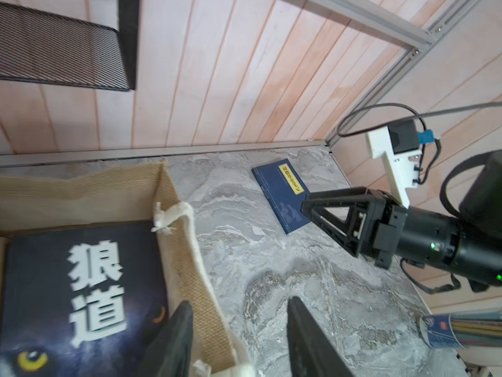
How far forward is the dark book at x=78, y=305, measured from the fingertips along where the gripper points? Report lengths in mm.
91
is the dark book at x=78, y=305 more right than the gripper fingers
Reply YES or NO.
NO.
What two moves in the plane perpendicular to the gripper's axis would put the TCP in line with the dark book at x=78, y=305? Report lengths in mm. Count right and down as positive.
[-166, 126]
